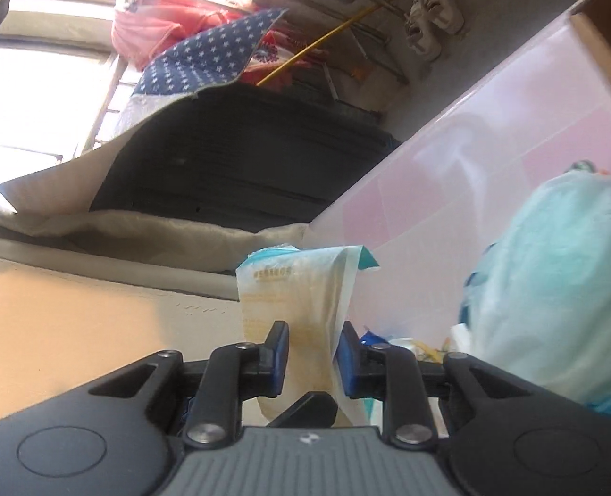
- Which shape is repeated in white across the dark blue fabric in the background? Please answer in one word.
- Stars
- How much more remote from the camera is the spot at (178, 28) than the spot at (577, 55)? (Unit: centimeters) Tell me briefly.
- Looks like 88.5 centimeters.
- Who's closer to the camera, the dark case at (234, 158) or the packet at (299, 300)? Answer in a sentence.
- The nearer one is the packet.
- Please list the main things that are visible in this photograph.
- The view contains a black gripper, a pale packet, a pale blue-green bundle, a checked surface, a dark case, patterned fabric and a pair of shoes.
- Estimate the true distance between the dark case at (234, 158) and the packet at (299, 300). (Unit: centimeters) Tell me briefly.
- Roughly 61.4 centimeters.
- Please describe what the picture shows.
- The picture shows a black two-fingered gripper at a pale packet with blue-green edges, beside a pink and white surface, with a dark case and fabric in the background.
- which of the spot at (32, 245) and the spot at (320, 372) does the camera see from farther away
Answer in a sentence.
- That would be the spot at (32, 245).
